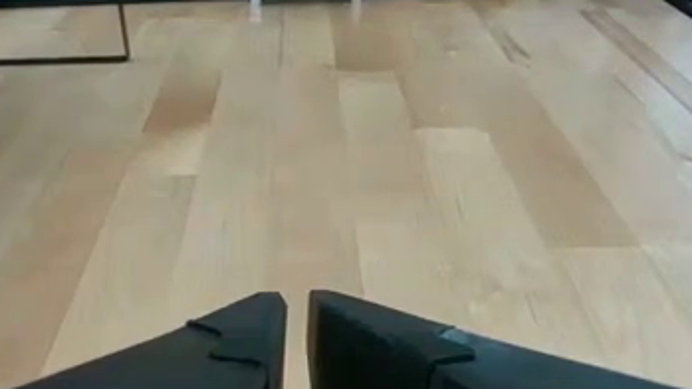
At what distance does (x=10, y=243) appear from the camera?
1.115ft

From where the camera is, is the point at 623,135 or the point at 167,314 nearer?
the point at 167,314

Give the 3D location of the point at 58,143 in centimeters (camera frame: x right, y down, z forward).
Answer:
(-20.8, -3.7, 43.8)

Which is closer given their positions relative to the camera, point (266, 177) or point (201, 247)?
point (201, 247)

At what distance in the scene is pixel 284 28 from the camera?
0.647 meters

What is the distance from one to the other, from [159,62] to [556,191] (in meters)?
0.354

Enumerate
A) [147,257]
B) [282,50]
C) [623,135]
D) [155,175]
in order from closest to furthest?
[147,257]
[155,175]
[623,135]
[282,50]

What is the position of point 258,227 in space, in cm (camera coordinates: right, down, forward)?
(-5.1, 1.9, 36.4)

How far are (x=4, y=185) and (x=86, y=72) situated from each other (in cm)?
19.0

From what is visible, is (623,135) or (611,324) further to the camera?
(623,135)

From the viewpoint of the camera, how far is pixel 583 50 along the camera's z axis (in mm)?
606

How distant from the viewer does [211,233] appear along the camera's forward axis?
14.02 inches

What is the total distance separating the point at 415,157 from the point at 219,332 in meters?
0.372

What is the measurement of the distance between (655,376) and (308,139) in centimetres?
25.1

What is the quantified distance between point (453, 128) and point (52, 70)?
35.6 centimetres

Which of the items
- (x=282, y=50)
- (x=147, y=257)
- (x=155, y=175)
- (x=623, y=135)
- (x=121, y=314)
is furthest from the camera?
(x=282, y=50)

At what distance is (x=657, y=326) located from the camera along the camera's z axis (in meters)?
0.314

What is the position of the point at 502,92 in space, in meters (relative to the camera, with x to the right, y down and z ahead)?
(0.118, -0.079, 0.526)

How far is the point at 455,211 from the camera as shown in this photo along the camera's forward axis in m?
0.385

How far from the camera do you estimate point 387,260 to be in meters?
0.344

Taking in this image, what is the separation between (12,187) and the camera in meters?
0.388

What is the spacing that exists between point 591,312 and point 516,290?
34 mm

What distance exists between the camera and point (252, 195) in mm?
390
